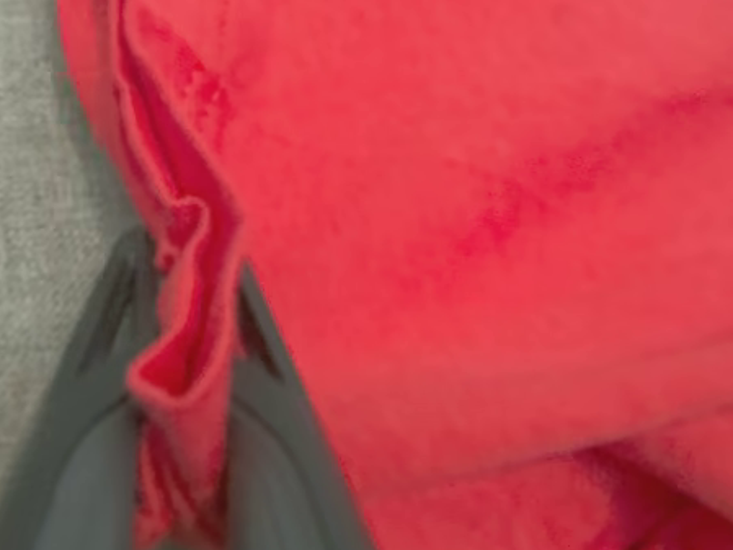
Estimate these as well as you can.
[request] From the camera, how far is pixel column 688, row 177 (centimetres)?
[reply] 14.6 centimetres
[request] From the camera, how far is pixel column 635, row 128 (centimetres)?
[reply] 14.6 centimetres
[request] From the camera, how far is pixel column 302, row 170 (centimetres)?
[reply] 11.2 centimetres
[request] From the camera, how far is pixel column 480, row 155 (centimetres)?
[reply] 12.8 centimetres
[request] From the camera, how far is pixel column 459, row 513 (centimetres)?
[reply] 10.7 centimetres
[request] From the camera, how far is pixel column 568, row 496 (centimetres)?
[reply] 11.5 centimetres
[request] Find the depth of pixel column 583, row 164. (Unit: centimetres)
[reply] 13.7 centimetres
